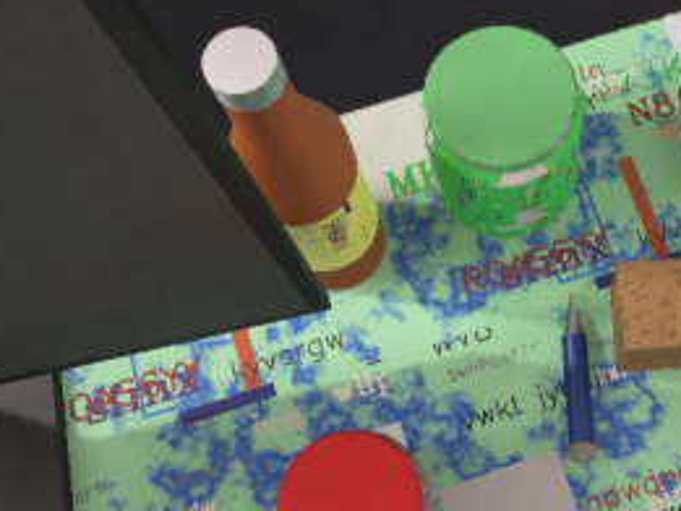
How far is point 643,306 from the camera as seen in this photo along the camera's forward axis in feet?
1.806

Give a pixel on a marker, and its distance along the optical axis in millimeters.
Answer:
(577, 387), 587 millimeters

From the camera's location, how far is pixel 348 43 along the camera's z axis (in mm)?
1011

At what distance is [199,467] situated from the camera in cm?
62.6

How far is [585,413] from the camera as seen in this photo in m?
0.583

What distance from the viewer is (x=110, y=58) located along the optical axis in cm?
30.4

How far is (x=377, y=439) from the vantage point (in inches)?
20.29

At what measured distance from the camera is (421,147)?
66.5 centimetres
